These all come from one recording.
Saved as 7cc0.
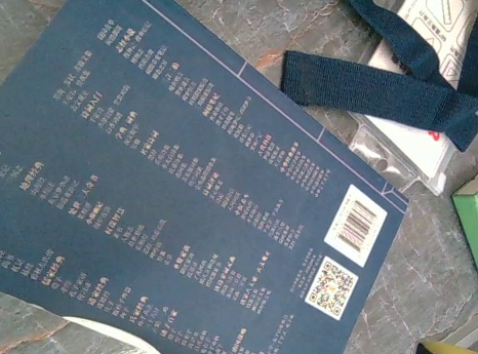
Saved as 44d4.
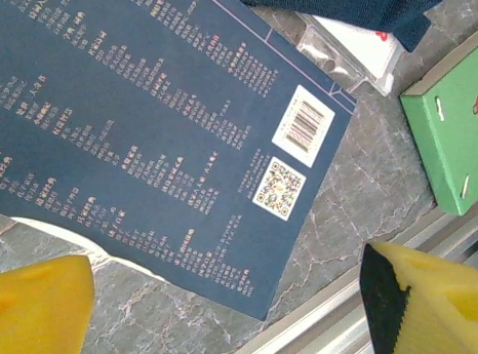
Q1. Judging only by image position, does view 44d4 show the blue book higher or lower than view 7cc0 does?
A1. higher

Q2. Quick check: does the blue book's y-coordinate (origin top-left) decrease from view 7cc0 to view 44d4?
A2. yes

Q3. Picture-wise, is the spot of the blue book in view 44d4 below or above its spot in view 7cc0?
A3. above

